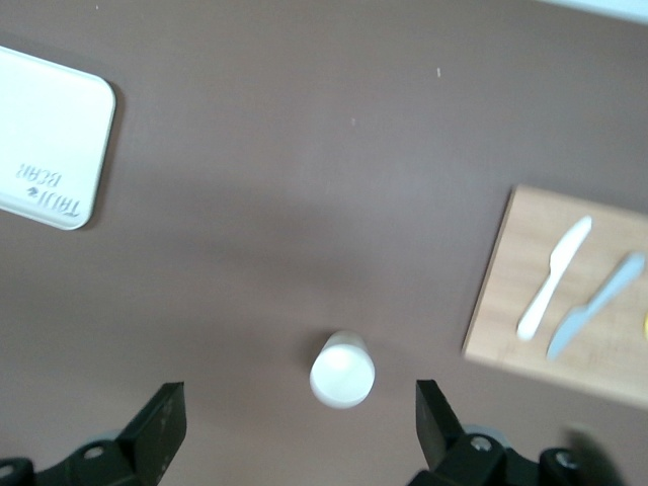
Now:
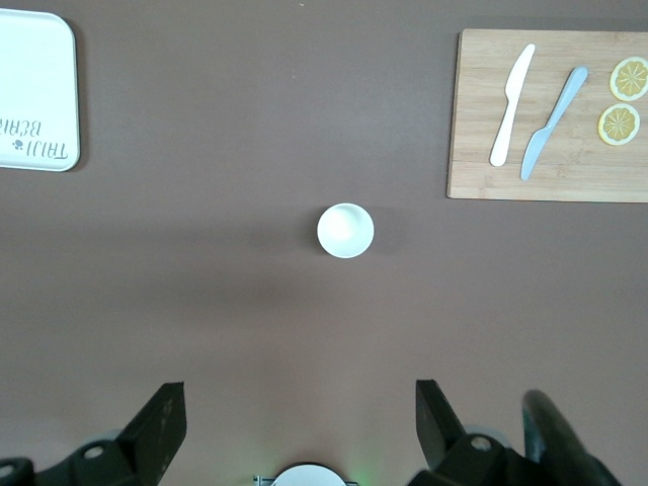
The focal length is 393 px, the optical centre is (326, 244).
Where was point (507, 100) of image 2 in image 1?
[549, 270]
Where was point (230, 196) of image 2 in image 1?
[232, 296]
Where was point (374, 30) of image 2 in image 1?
[422, 164]
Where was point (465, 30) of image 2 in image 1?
[520, 185]
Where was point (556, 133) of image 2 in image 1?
[596, 317]
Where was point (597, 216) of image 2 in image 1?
[625, 413]
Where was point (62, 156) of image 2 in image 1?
[72, 213]
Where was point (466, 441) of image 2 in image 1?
on the gripper
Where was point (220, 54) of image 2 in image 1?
[256, 151]
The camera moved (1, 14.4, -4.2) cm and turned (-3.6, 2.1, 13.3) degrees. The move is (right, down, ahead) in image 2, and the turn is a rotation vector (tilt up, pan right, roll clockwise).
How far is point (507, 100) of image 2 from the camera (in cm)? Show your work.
Same point in image 1: (549, 270)
Lens distortion: small
Corrected for the turn = (549, 270) rotated by (3.6, -2.1, -13.3) degrees = (528, 196)
Disparity in y = 196 - 100 = 96 px
Pixels from centre = 196 - 244 = -48 px
Depth = (focal length * move down - pixels from centre * move ahead) / disparity = (393 * 14.4 - (-48) * (-4.2)) / 96 = (5659.2 - 201.6) / 96 = 5457.6 / 96 = 56.9 cm
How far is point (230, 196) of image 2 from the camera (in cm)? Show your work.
Same point in image 1: (232, 296)
Lens distortion: small
Corrected for the turn = (232, 296) rotated by (3.6, -2.1, -13.3) degrees = (229, 293)
Disparity in y = 293 - 196 = 97 px
Pixels from centre = 293 - 244 = 49 px
Depth = (focal length * move down - pixels from centre * move ahead) / disparity = (393 * 14.4 - 49 * (-4.2)) / 97 = (5659.2 - (-205.8)) / 97 = 5865 / 97 = 60.5 cm
